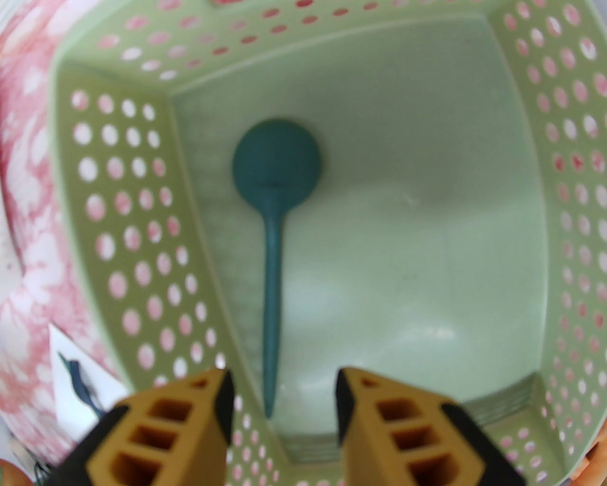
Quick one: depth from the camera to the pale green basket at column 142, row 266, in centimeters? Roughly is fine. Approximately 12 centimeters
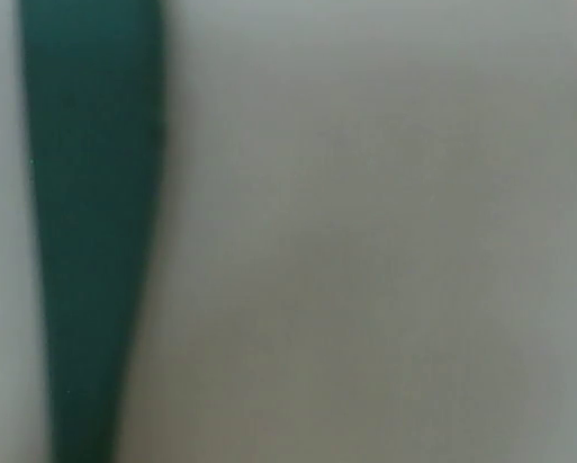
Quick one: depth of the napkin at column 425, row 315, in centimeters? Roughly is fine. Approximately 8 centimeters
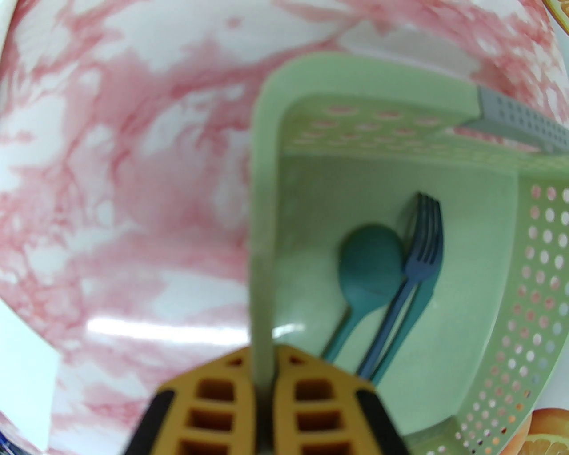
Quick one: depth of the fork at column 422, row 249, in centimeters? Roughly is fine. Approximately 14 centimeters
